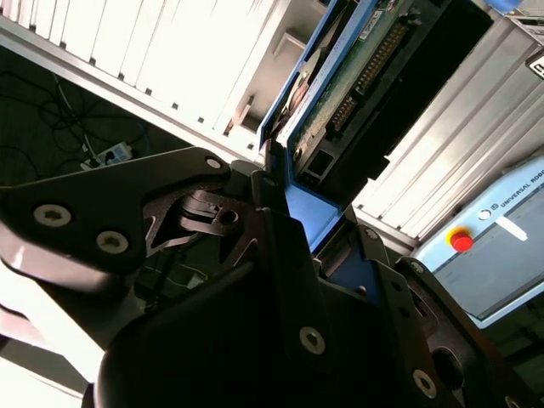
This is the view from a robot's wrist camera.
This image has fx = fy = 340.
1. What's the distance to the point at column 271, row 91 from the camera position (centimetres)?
The camera is 44.4 centimetres from the point at column 271, row 91.
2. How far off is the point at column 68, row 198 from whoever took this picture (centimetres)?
Estimated at 7.3 centimetres.
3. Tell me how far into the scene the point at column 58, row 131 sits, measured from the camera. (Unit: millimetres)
Close to 1358 millimetres.
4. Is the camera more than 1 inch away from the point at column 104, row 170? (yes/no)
yes
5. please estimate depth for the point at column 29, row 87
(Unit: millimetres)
1275 millimetres or so.
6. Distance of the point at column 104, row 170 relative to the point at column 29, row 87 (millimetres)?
Roughly 1545 millimetres in a straight line.
